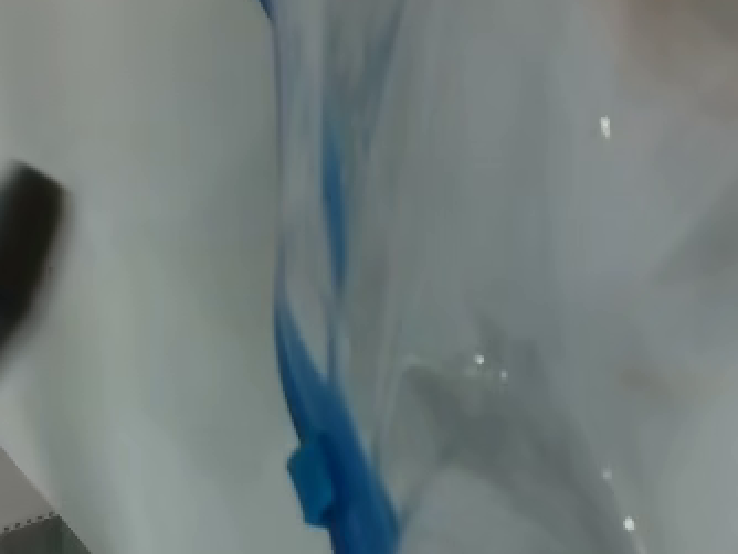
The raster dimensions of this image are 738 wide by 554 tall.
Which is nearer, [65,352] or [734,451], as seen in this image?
[734,451]

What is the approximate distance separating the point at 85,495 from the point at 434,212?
0.31 m

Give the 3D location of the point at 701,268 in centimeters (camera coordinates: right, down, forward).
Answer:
(6.4, -0.2, 26.2)

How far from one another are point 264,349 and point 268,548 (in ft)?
0.24

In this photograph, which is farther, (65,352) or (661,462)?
(65,352)

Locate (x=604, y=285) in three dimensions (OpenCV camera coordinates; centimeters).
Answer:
(5.0, 0.2, 28.4)

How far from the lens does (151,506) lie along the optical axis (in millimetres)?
516

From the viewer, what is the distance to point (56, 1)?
0.49m

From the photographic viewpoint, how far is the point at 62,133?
512 millimetres

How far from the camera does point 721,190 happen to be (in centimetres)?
25.5

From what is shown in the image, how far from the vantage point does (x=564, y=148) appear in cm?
28.6

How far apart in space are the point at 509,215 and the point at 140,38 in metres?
0.18

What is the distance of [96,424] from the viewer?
0.55 meters

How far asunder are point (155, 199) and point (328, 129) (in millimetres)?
124

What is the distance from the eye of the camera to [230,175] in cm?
40.9

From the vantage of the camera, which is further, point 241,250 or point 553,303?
point 241,250

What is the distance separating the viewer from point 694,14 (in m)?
0.25

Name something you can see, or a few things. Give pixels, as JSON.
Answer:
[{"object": "strip", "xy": [328, 440]}]
